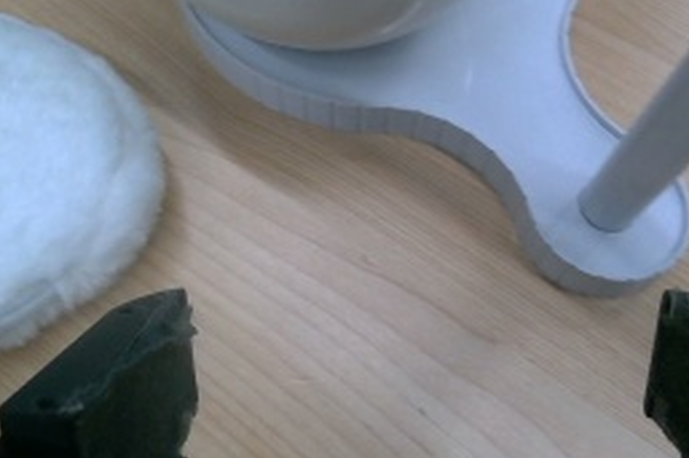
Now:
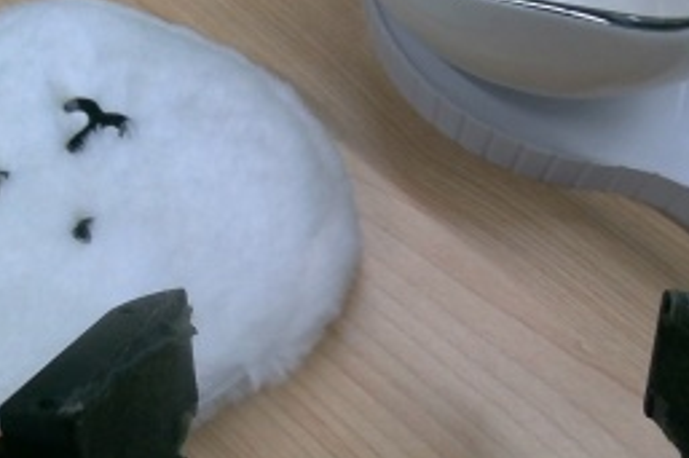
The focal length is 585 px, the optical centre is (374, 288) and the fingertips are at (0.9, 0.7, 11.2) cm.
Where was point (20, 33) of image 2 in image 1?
out of view
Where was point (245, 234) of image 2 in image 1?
[47, 171]
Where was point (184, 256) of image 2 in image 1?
out of view
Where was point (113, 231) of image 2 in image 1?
out of view
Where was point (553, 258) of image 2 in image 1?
[343, 190]
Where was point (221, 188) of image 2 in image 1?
[26, 136]
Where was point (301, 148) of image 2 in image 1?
[101, 102]
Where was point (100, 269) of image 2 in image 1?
out of view
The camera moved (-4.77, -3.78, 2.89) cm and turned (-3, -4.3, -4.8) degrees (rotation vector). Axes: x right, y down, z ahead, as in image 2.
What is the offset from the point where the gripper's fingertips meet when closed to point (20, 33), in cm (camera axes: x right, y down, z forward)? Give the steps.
Same point in image 1: out of view, so can't triangulate
Depth: about 16.9 cm
Right of the camera: about -10.3 cm
Down from the camera: about -7.5 cm
From the fingertips = (right, down, depth) - fingertips = (-10.3, -7.5, 16.9) - (0.9, 0.7, 11.2) = (-11.2, -8.2, 5.7) cm
Between the fingers? no
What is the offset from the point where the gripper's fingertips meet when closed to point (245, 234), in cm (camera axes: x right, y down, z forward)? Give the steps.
Same point in image 1: (47, 171)
Lens distortion: small
With the camera's turn undone = (47, 171) rotated by (3, 4.3, 4.8) degrees = (110, 119)
Shift in x = 110 - 245 = -135 px
Pixels from centre = 110 - 374 = -264 px
Depth = (focal length * move right - pixels from centre * move ahead) / shift = (585 * (-4.77) - (-264) * 2.89) / (-135) = (-2790.45 - (-762.96)) / (-135) = -2027.49 / (-135) = 15.0 cm
Right of the camera = (x - centre x) * depth / focal length = (245 - 374) * 15.0 / 585 = -3.3 cm
Down from the camera = (y - centre y) * depth / focal length = (234 - 288) * 15.0 / 585 = -1.4 cm
From the fingertips = (right, down, depth) - fingertips = (-3.3, -1.4, 15.0) - (0.9, 0.7, 11.2) = (-4.2, -2.1, 3.8) cm
Between the fingers? no
